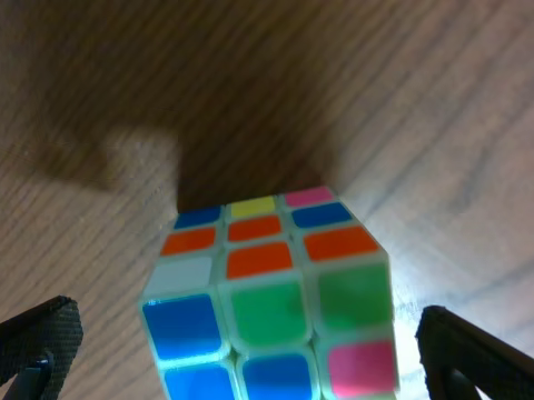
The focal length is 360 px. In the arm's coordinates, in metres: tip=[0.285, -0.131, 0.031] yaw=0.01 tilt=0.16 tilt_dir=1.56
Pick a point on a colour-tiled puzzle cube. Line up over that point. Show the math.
Colour-tiled puzzle cube: at (265, 305)
Going straight down, the gripper lands at: (245, 330)
Gap right in the picture ≈ 0.004 m
Gap up in the picture ≈ 0.016 m
Picture right, in the arm's axes = (cos(yaw), sin(yaw)) = (cos(0.01), sin(0.01)) = (1.000, 0.010)
Picture up, in the arm's axes = (-sin(yaw), cos(yaw)) = (-0.010, 1.000)
Move = gap right × picture right + gap up × picture up = 0.004 × (1.000, 0.010) + 0.016 × (-0.010, 1.000) = (0.004, 0.016) m
Target = tip + move = (0.285, -0.131) + (0.004, 0.016) = (0.289, -0.115) m
Length of the move = √(0.004² + 0.016²) = 0.016 m
Lined up already (within 0.02 m)? 0.016 < 0.02, so yes
